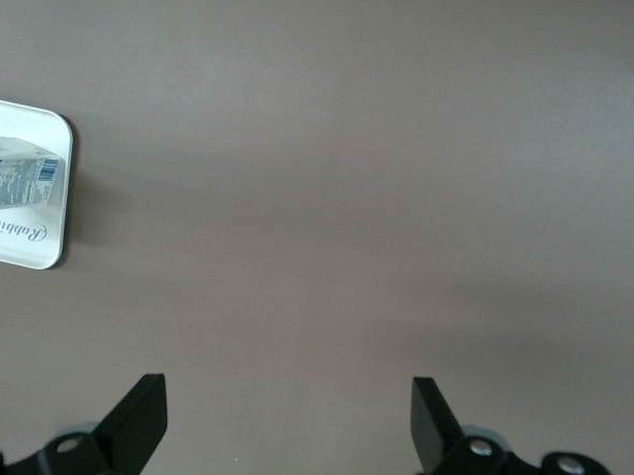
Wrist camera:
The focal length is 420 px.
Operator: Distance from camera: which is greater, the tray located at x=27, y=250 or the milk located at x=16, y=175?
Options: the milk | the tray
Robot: the tray
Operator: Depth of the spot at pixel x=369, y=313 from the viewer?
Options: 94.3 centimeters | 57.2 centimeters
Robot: 57.2 centimeters
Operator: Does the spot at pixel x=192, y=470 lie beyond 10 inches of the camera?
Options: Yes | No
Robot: Yes
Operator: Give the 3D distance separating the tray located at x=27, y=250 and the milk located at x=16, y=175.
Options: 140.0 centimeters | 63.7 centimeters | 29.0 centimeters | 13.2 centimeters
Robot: 13.2 centimeters
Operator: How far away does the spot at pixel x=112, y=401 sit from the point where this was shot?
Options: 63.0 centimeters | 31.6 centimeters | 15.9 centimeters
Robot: 63.0 centimeters
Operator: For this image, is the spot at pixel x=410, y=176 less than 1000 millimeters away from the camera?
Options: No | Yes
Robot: Yes
